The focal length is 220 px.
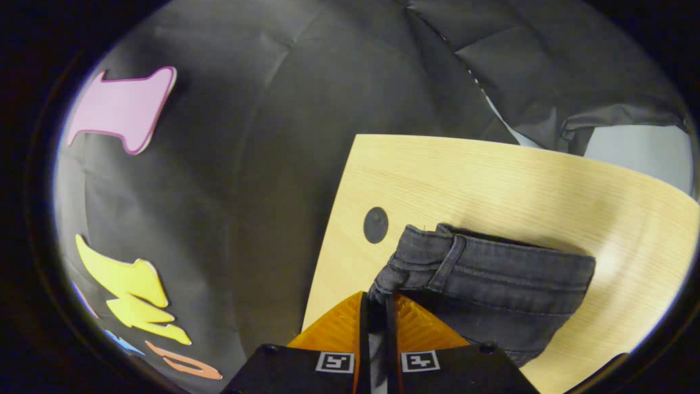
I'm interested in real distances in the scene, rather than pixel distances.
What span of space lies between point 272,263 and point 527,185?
1.474ft

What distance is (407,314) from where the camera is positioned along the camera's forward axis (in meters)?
0.102

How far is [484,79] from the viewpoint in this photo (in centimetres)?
51.6

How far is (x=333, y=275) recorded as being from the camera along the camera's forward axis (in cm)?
40.2

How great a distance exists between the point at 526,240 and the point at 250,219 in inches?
15.72

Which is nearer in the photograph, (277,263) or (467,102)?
(277,263)

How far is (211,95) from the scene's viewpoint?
275mm

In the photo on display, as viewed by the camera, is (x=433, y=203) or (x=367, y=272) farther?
(x=367, y=272)

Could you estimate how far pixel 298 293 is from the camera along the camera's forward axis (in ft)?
1.569

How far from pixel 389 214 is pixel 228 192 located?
265 mm

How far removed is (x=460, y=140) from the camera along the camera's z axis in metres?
0.216

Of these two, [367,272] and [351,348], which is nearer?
[351,348]

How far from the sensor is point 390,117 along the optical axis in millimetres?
442

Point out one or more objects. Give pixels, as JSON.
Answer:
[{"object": "jeans", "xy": [503, 286]}]

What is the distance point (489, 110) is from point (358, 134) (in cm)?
59.4

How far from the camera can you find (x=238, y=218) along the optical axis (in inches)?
13.84

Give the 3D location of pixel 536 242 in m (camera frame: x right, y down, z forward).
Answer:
(0.149, 0.042, 0.125)

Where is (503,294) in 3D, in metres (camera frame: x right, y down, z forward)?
(0.108, 0.080, 0.113)
